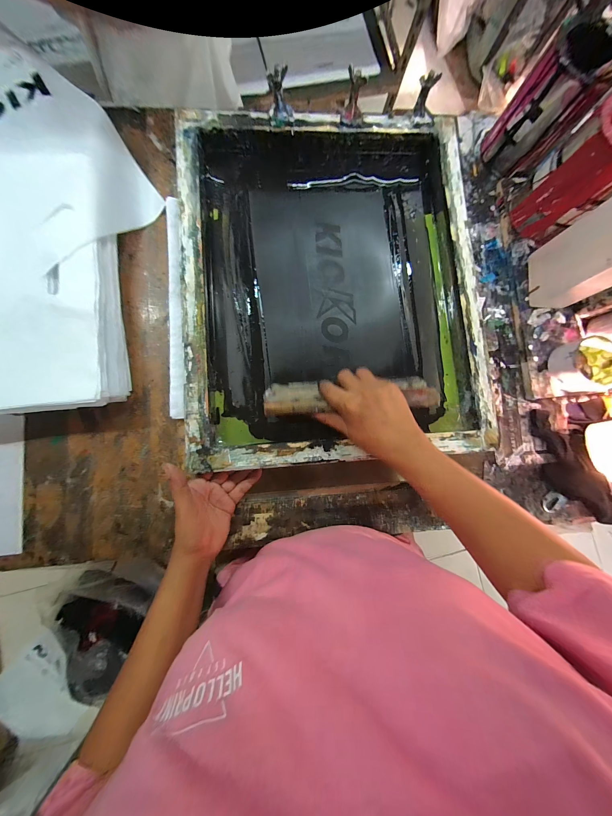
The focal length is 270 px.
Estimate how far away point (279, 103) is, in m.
0.40
